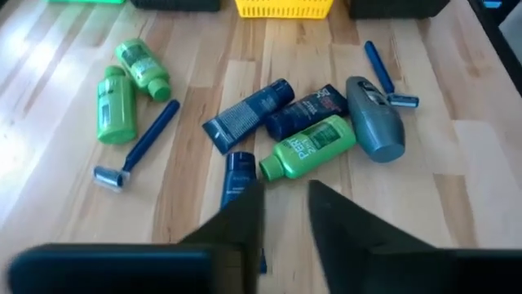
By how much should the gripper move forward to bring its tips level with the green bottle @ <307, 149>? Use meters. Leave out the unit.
0.146
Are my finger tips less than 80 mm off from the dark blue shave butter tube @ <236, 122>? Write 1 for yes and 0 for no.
0
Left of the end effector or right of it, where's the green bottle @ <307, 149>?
right
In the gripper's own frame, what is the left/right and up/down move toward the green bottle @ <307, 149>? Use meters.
0.032 to the right, 0.033 down
